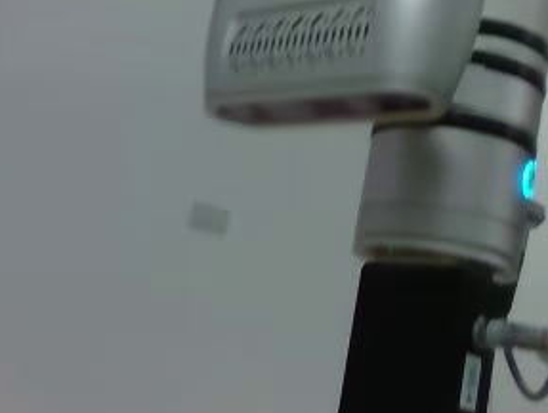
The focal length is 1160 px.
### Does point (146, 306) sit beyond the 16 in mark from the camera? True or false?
true

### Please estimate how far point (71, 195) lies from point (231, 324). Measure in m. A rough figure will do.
approx. 0.16 m

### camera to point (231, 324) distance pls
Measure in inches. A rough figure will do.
approx. 33 in

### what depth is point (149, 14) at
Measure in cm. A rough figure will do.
approx. 87 cm

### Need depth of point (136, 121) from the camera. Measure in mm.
approx. 870 mm

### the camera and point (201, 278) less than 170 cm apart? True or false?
true

